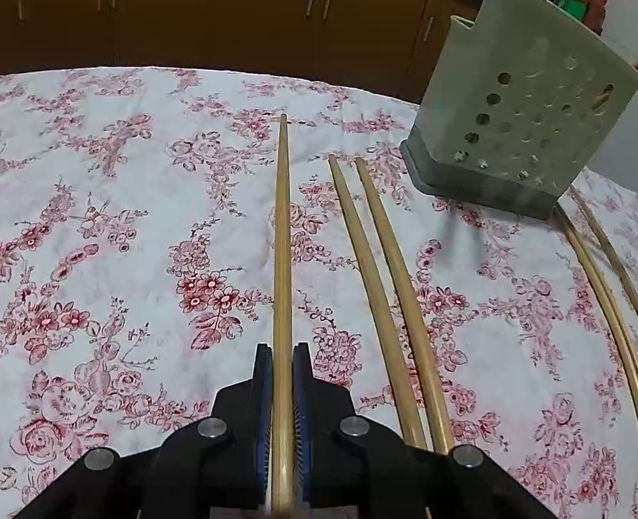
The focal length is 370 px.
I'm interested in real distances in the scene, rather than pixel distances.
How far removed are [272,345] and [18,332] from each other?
0.104 m

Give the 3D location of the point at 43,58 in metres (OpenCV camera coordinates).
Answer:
(-1.085, -0.827, 0.999)

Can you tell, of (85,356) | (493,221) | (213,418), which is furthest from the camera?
(493,221)

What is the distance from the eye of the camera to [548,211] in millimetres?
250

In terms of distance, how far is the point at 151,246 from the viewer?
0.151 meters

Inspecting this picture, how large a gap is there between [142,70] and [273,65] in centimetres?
111.1

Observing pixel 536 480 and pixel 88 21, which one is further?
pixel 88 21

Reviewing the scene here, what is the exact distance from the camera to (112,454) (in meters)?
0.062

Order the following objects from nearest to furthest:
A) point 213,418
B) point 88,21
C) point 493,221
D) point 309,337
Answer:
1. point 213,418
2. point 309,337
3. point 493,221
4. point 88,21

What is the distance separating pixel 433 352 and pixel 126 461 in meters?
0.123

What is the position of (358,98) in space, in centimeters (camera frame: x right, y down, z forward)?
(3.7, -14.0, 29.9)

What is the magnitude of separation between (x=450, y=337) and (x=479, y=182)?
120mm

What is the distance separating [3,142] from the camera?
171 mm

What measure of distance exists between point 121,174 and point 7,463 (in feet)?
0.504

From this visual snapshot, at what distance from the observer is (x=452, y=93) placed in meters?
0.189

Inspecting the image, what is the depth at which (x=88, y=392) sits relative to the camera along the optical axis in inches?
4.08

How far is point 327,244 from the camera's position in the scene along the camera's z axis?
0.177m

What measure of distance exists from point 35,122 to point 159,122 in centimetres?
9.9

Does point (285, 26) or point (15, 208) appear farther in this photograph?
point (285, 26)

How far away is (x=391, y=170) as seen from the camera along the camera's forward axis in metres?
0.231

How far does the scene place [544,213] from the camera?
0.251m

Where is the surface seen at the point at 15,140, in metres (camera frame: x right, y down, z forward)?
(-0.201, -0.083, 0.175)

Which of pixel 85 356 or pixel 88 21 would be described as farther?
pixel 88 21
